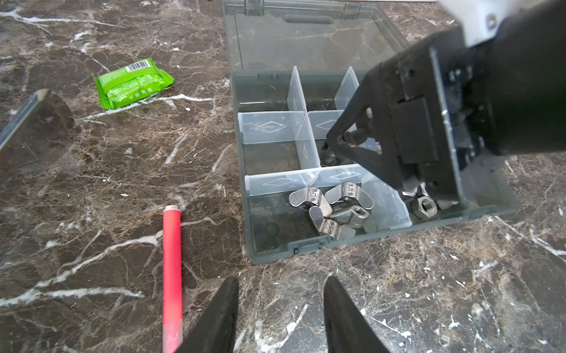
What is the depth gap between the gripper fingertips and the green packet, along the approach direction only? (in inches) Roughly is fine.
~8 inches
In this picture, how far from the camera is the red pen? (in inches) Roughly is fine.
~7 inches
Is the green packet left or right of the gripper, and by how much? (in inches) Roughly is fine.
left by 7 inches
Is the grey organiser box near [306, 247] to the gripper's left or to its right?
right
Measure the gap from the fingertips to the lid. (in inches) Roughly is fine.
~15 inches
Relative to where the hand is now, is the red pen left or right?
left
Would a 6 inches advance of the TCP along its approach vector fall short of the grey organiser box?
no
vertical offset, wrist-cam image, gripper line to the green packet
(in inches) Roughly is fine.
up by 3 inches
